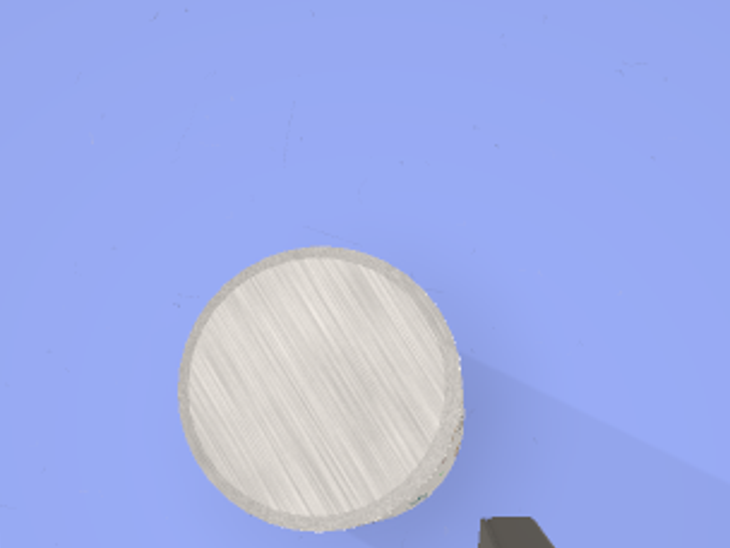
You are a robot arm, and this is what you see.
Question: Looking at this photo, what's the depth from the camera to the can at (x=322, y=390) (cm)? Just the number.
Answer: 26.6

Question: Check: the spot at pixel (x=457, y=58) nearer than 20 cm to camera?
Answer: nope

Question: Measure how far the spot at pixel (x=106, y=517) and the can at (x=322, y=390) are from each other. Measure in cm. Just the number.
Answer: 15.0

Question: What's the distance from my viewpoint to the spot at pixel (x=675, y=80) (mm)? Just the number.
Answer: 387

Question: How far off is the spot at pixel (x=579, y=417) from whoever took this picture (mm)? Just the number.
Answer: 366

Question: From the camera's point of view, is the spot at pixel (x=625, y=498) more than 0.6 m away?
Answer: nope

